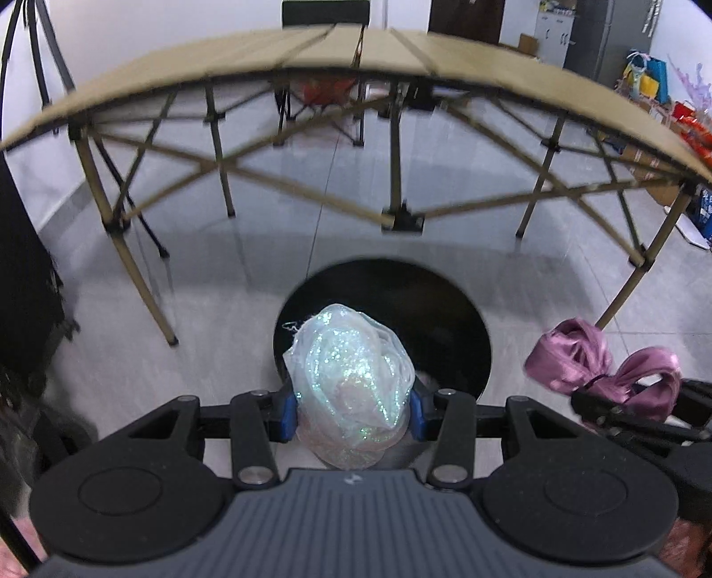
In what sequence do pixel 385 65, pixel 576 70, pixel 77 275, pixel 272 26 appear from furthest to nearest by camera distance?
1. pixel 576 70
2. pixel 272 26
3. pixel 77 275
4. pixel 385 65

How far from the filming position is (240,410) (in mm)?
87

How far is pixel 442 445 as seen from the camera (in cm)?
7.1

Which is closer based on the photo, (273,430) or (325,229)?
(273,430)

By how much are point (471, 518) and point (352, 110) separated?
31.4cm

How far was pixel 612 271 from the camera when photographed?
2.636 ft

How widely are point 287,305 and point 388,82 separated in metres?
0.229

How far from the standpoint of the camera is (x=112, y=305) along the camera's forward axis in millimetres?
650

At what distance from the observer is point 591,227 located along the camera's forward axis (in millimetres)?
941

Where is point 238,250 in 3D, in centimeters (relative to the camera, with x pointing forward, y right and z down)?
(77.8, -28.6, -11.6)

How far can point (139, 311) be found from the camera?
2.105ft

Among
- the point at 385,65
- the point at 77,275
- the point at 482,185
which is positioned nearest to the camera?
the point at 385,65

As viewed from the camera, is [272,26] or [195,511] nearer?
[195,511]

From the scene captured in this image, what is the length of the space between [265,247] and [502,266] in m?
0.592

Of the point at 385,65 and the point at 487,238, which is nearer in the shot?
the point at 385,65

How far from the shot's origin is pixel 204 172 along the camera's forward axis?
322 mm

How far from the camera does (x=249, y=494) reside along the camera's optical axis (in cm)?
5.2

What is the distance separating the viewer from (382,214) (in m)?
0.362

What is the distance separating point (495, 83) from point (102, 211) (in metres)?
0.473

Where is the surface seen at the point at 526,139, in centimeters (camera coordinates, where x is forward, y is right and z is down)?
(142.9, 89.8, -82.8)

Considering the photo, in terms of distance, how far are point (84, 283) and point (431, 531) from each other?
99.3cm

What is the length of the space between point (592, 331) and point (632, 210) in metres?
1.496

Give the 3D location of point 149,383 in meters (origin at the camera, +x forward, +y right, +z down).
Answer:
(0.537, -0.396, 0.165)
